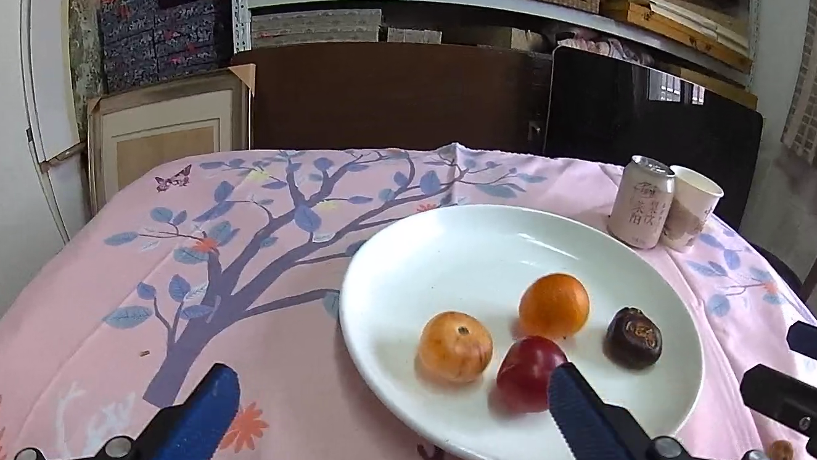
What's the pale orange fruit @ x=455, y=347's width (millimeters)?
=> 41 millimeters, roughly.
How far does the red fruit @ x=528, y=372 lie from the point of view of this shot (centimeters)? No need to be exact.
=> It's 18 centimeters away.
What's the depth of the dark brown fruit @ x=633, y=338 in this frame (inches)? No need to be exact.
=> Roughly 8 inches from the viewpoint.
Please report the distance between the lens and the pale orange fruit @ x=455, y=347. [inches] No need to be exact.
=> Estimated at 8 inches.
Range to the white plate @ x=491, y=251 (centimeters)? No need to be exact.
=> The camera is 32 centimeters from the white plate @ x=491, y=251.
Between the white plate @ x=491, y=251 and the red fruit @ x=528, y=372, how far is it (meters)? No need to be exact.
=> Approximately 0.15 meters.
